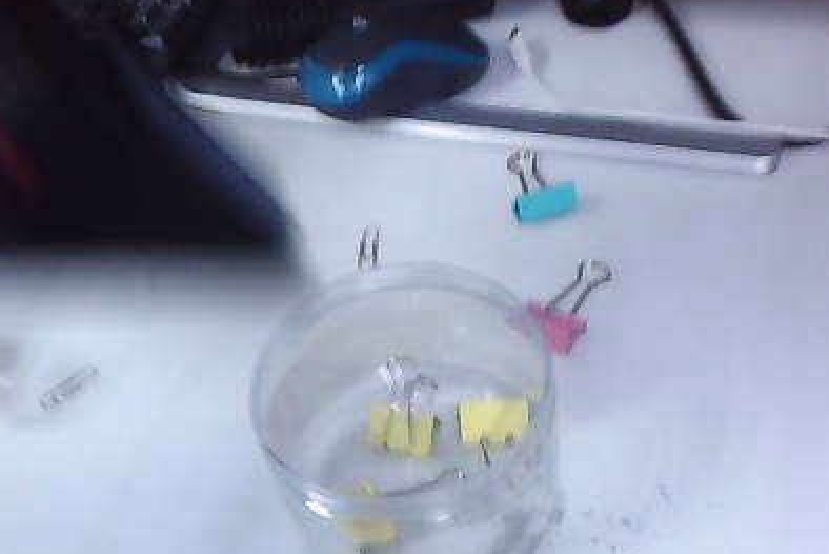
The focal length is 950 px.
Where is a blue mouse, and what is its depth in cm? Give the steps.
Position in the image: (394, 64)
Edges: (300, 80), (489, 55)
Span in the image = sqrt((489 - 300)^2 + (80 - 55)^2) = 191 px
Physical span: about 9.6 cm
Distance = focal length * physical span / span in the image = 950 * 9.6 / 191 = 47.7 cm
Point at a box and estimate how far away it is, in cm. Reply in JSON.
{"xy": [489, 327], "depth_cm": 33.9}
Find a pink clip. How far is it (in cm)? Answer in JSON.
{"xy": [562, 317], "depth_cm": 38.5}
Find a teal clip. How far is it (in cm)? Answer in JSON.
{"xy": [541, 196], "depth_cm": 41.6}
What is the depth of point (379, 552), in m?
0.309
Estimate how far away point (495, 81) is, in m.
0.491
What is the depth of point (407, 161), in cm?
46.7
